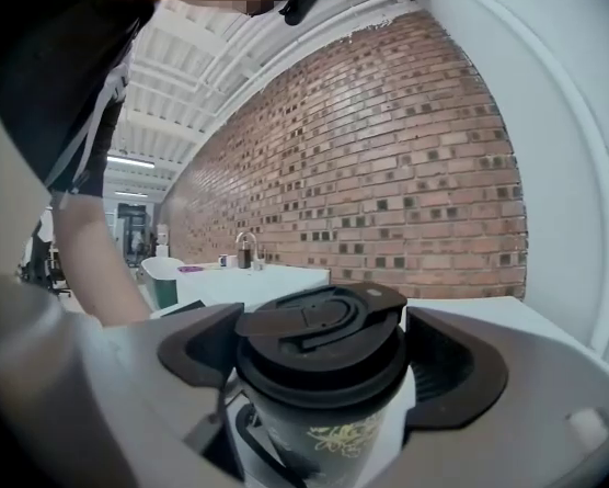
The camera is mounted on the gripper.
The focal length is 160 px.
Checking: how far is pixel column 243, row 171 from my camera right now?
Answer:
1.300 m
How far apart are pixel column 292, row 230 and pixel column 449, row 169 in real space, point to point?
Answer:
0.812 m
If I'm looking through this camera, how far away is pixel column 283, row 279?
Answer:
0.815 m
